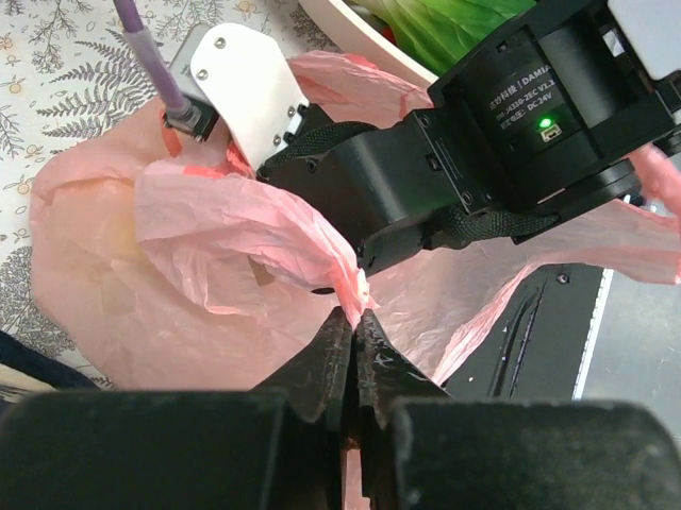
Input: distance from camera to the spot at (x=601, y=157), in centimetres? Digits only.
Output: 16.1
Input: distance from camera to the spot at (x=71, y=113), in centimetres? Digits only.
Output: 39.0
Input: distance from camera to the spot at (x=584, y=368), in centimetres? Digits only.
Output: 41.6
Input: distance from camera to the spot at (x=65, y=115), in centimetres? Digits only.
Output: 38.9
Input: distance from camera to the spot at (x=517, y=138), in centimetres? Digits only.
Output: 17.9
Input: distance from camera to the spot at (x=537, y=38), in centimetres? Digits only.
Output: 16.7
